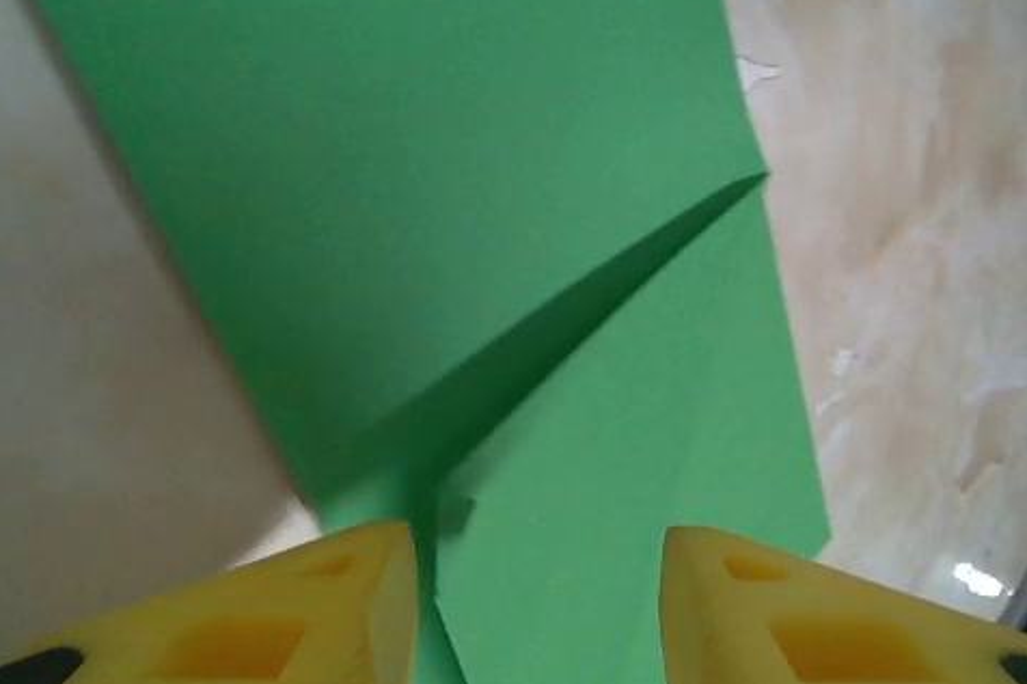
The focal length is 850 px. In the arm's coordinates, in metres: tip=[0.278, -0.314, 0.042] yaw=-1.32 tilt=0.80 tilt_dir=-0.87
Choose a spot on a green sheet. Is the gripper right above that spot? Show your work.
Green sheet: at (380, 3)
Where the gripper would land: (403, 493)
Error right in the image ≈ -0.004 m
Error up in the image ≈ 0.063 m
Image right, in the arm's axes = (cos(yaw), sin(yaw)) = (cos(-1.32), sin(-1.32)) = (0.248, -0.969)
Image up, in the arm's axes = (-sin(yaw), cos(yaw)) = (0.969, 0.248)
Move = error right × image right + error up × image up = -0.004 × (0.248, -0.969) + 0.063 × (0.969, 0.248) = (0.060, 0.019) m
Target = tip + move = (0.278, -0.314) + (0.060, 0.019) = (0.338, -0.295) m
Distance to move = √(0.060² + 0.019²) = 0.063 m
Lined up (within 0.02 m)? 0.063 ≥ 0.02, so no
